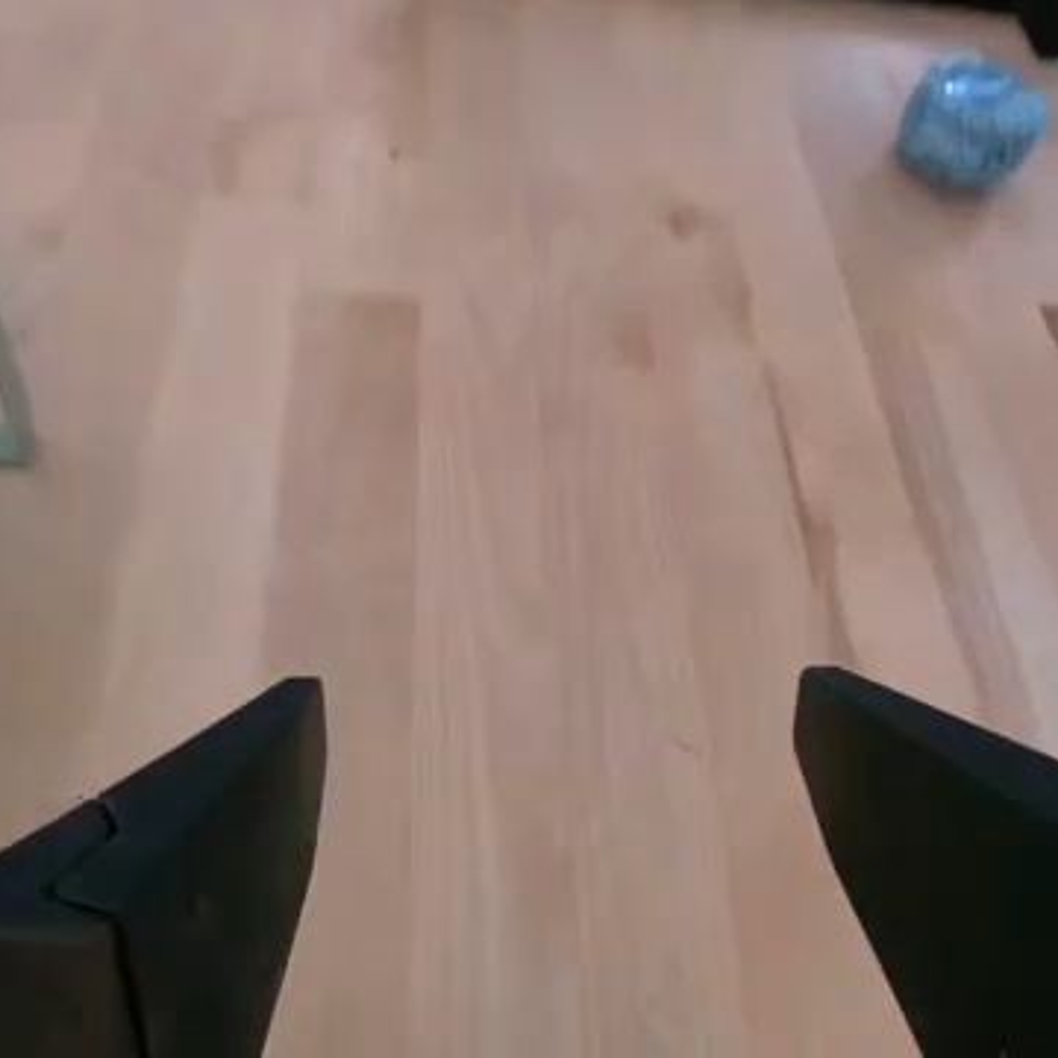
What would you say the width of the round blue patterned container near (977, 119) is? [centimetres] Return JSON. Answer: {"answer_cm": 6.1}
